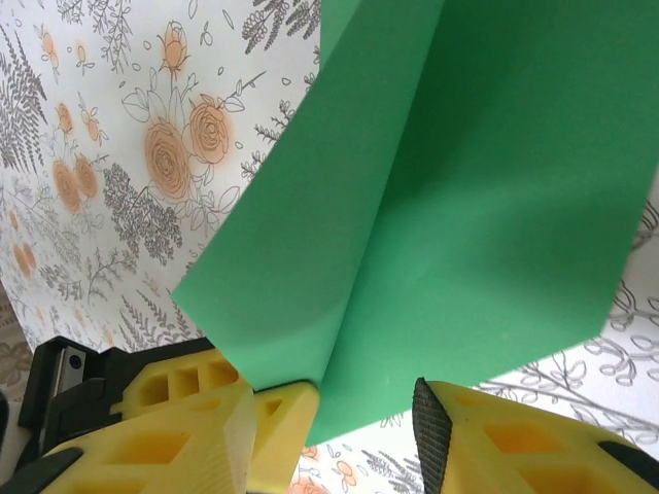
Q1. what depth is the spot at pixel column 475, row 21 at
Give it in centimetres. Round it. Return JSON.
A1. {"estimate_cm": 10}

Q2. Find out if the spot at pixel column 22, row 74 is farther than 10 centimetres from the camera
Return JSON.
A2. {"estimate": true}

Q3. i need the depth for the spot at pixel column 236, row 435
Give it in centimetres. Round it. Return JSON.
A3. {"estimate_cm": 8}

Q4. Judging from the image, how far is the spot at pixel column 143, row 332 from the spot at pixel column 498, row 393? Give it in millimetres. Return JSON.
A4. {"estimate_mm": 254}

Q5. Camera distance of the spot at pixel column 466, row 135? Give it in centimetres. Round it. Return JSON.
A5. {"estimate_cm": 11}

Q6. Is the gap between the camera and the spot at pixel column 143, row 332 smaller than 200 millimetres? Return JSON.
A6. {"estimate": false}

